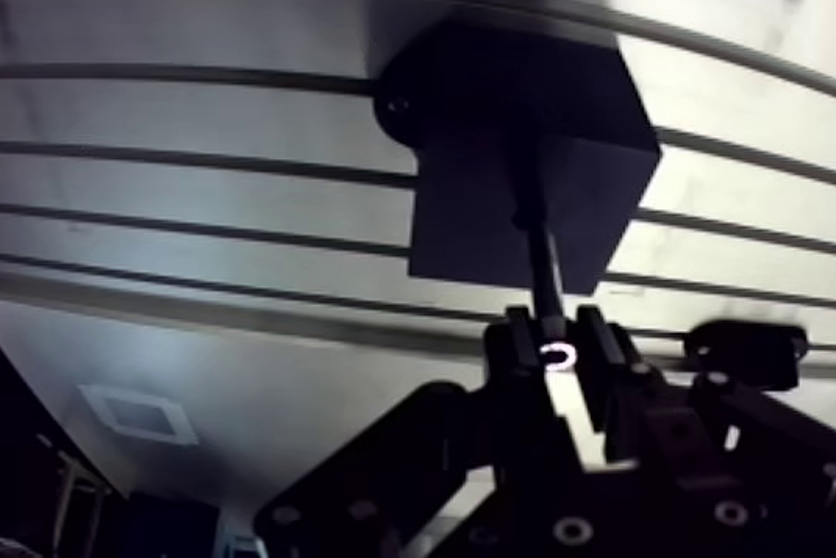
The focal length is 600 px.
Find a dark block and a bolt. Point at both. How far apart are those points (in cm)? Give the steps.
Dark block: at (475, 125), depth: about 17.7 cm
Bolt: at (543, 275), depth: about 18.4 cm
Gap across the image: about 5.0 cm
Depth gap = 18.4 - 17.7 = 0.7 cm
Distance = sqrt(gap across the image^2 + depth gap^2) = sqrt(5.0^2 + 0.7^2) = 5.0 cm
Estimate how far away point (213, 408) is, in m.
0.444
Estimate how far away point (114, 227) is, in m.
0.309
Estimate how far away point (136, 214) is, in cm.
29.9
